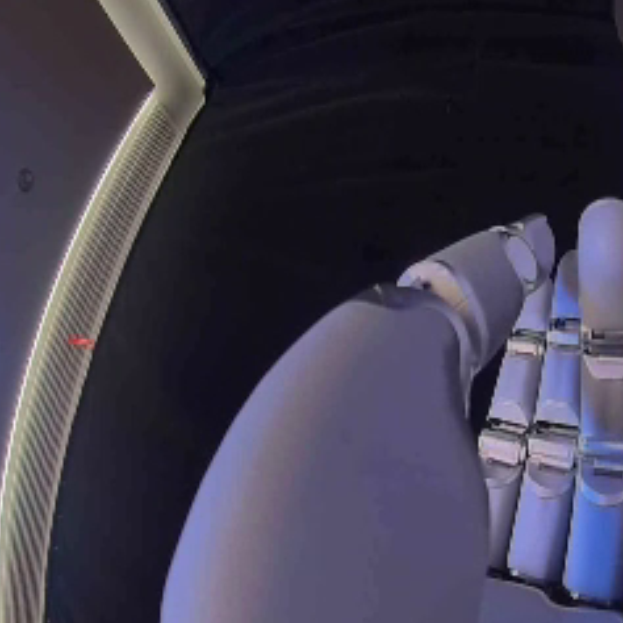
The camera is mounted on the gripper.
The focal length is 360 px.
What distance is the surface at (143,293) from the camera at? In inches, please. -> About 49.4 inches
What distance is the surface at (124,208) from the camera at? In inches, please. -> About 56.6 inches
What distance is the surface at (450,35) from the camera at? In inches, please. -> About 36.8 inches
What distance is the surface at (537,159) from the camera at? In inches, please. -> About 26.2 inches
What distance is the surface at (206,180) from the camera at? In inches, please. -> About 52.3 inches
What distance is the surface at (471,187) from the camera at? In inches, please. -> About 28.7 inches
